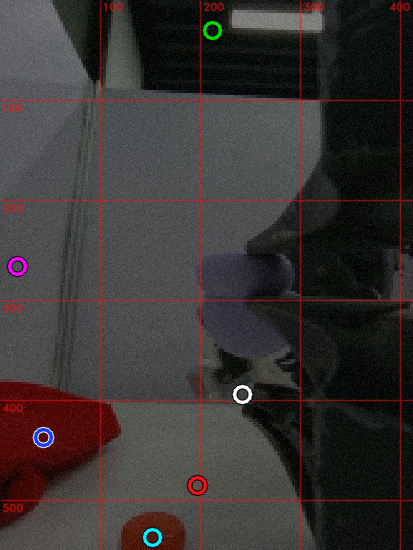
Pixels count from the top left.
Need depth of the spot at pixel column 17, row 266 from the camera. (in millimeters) 688
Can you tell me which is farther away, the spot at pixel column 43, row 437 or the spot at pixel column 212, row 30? spot at pixel column 212, row 30
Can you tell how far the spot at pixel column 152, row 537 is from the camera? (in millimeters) 237
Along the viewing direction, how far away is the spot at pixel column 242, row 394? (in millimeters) 867
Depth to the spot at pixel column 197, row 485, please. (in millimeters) 364
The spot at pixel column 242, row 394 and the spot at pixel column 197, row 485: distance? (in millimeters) 520
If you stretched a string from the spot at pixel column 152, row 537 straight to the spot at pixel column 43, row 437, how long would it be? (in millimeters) 168
